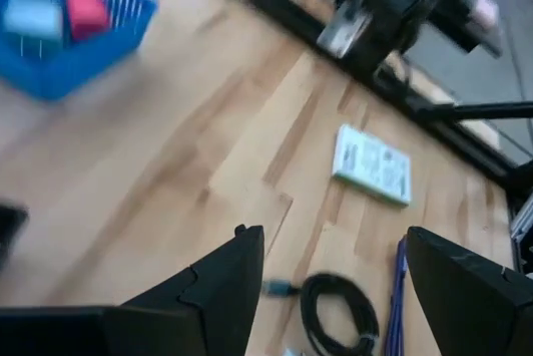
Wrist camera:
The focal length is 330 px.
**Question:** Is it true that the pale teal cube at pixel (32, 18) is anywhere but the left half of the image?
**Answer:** No.

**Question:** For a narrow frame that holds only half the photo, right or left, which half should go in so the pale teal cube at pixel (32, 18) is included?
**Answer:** Left.

